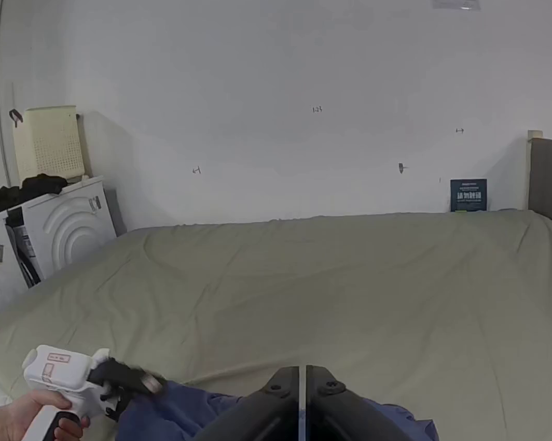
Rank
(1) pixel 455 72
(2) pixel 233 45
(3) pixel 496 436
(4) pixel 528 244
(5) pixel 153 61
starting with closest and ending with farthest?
(3) pixel 496 436 < (4) pixel 528 244 < (1) pixel 455 72 < (2) pixel 233 45 < (5) pixel 153 61

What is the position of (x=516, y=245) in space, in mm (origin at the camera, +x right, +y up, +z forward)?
(687, -58, 652)

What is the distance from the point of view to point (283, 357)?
46.9cm

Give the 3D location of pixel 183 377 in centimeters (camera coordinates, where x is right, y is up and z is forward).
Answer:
(-16.6, -26.8, 45.0)

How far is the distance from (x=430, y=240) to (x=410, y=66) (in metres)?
0.76

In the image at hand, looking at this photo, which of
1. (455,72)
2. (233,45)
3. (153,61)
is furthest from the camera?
(153,61)

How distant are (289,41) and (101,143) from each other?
1.27 metres

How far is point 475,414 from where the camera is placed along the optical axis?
272 millimetres

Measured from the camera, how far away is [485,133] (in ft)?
3.37

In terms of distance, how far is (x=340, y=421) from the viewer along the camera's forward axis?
65 millimetres

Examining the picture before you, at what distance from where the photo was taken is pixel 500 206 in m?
1.08

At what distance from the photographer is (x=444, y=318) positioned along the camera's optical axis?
0.47 metres

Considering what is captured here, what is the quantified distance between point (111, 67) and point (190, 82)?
60.5 cm

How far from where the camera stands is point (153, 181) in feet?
5.18

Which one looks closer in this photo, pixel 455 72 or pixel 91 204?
pixel 455 72

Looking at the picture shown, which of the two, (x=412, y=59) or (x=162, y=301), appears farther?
(x=412, y=59)

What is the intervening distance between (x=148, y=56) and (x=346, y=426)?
1769mm

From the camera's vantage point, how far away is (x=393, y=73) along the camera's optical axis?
108.1cm

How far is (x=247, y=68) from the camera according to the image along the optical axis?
1251 millimetres

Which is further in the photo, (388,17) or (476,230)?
(388,17)

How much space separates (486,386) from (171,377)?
1.690ft

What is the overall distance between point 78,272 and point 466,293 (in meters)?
1.31

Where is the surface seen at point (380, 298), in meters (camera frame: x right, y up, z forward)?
(0.221, -0.164, 0.584)
